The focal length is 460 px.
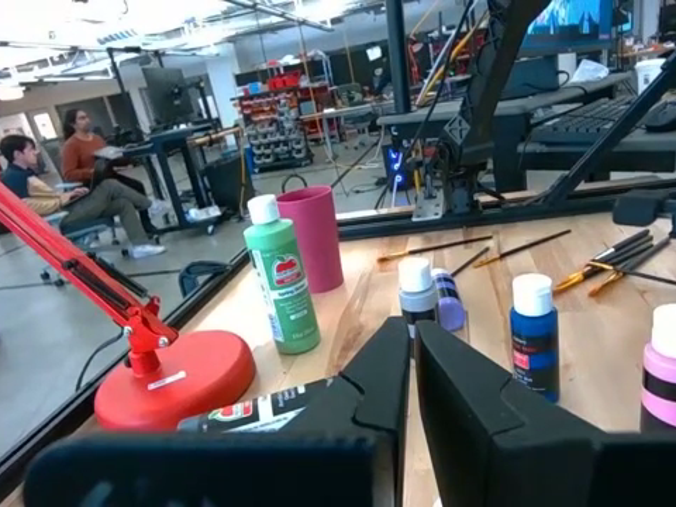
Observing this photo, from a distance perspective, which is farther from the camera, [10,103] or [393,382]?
[10,103]

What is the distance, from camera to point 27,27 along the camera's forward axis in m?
3.928

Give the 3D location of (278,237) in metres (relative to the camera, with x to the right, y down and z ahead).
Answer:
(-0.049, -0.013, 0.382)

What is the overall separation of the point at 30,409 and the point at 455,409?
7.760 feet

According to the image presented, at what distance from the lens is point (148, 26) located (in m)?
3.965

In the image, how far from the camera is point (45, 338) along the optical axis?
8.258ft

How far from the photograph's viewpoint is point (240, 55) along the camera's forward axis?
4101 mm

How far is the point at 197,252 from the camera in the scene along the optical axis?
3120 mm

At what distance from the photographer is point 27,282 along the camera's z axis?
11.045 ft

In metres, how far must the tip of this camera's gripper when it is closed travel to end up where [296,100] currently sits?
4.250

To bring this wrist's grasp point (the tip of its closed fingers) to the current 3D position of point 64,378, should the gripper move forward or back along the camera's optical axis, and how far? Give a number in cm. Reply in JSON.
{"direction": "forward", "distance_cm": 199.0}

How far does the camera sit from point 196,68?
411.4 cm

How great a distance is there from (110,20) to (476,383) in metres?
4.741

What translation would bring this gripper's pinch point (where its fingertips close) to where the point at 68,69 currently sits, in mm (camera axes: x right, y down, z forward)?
(-2356, -1619, 4010)

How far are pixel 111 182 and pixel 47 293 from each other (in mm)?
933

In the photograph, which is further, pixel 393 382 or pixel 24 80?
pixel 24 80

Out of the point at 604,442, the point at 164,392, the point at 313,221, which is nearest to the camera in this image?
the point at 604,442

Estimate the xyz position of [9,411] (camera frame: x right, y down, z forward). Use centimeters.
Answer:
(-136.6, 66.1, 197.4)

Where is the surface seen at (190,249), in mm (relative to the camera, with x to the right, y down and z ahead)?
(-994, -23, 3178)

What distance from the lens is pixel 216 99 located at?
417.6cm

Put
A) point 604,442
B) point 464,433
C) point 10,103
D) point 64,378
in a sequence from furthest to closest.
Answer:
point 10,103
point 64,378
point 464,433
point 604,442

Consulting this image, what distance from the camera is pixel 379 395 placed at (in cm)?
6.7

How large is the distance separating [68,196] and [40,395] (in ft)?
5.974

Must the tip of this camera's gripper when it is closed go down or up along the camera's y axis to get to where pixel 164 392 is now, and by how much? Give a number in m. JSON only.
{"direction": "down", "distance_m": 0.088}

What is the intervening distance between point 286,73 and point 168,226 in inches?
65.58

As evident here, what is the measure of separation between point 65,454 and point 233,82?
4.522 metres

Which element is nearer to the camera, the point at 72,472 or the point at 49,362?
the point at 72,472
